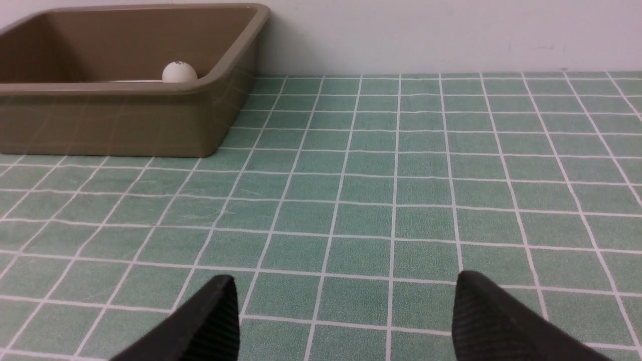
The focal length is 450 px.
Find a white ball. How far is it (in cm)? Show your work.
Location: (179, 73)
Edge pixels: (163, 71), (195, 71)
Span in the image = 195 − 163 = 32 px
True span ≈ 3.6 cm
Depth = focal length × true span / span in the image = 450 × 3.6 / 32 = 50.6 cm
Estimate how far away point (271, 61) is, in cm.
58.8
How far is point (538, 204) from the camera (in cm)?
36.7
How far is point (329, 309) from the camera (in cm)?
30.0
